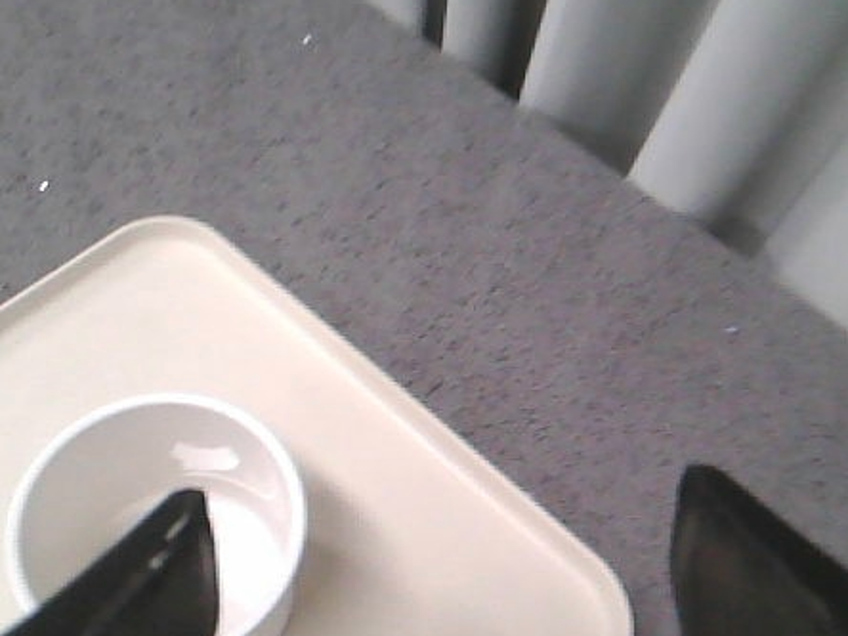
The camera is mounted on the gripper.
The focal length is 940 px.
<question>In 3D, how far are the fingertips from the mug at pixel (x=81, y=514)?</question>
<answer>I'd put it at 294 millimeters.</answer>
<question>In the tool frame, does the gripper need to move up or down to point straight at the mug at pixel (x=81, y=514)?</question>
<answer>You'd move down.</answer>
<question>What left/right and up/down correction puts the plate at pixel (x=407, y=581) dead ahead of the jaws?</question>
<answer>Approximately 17 millimeters left and 183 millimeters down.</answer>
